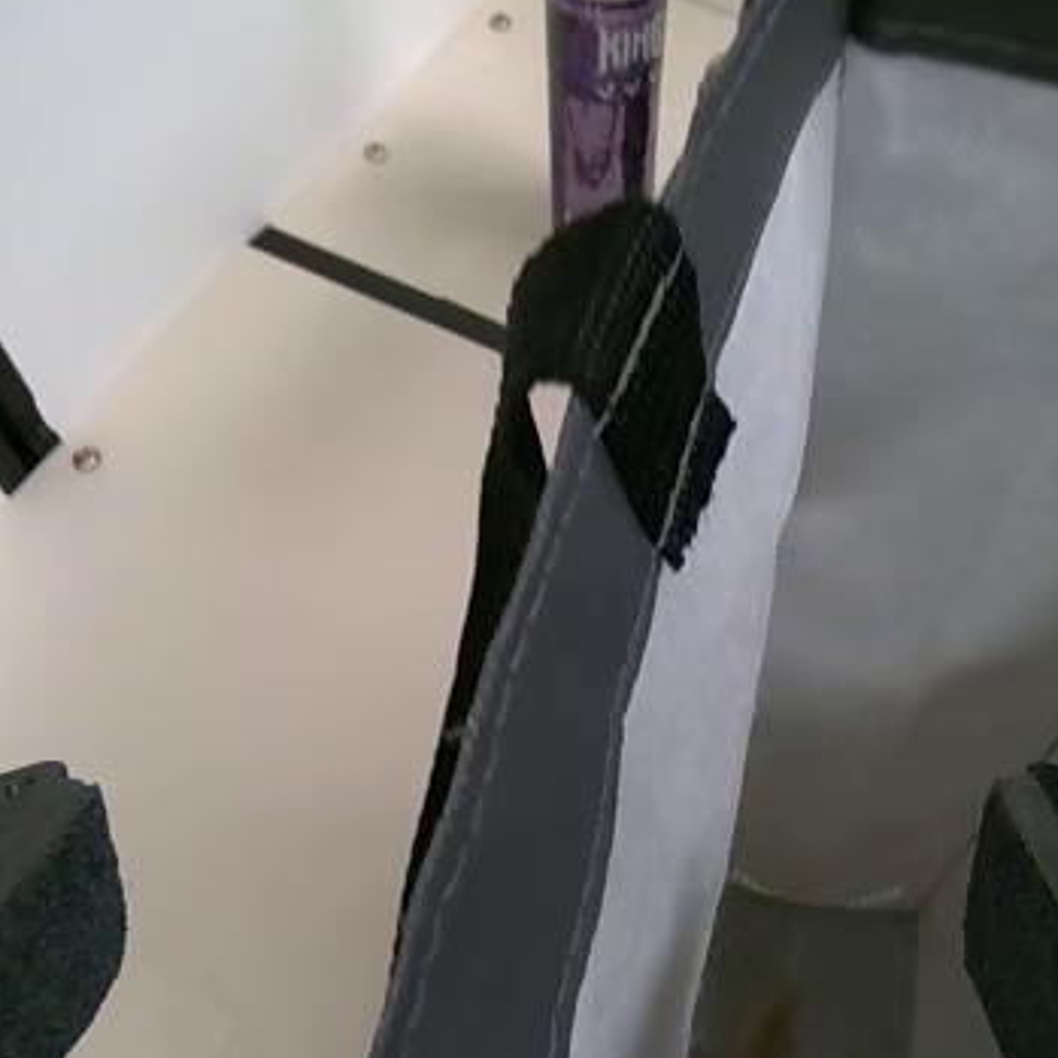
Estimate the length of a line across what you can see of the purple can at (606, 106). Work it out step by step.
Real size ~ 5.2 cm
Endpoints: (550, 106), (656, 106)
Apparent size = 656 - 550 = 106 px
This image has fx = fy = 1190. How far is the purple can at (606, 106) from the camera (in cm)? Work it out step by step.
Depth = focal length * real size / apparent size = 1190 * 5.2 / 106 = 58.4 cm
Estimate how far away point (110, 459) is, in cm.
58.9
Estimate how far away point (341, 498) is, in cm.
58.2
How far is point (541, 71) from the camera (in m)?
0.718
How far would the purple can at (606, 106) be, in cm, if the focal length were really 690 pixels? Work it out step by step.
Depth = focal length * real size / apparent size = 690 * 5.2 / 106 = 33.8 cm
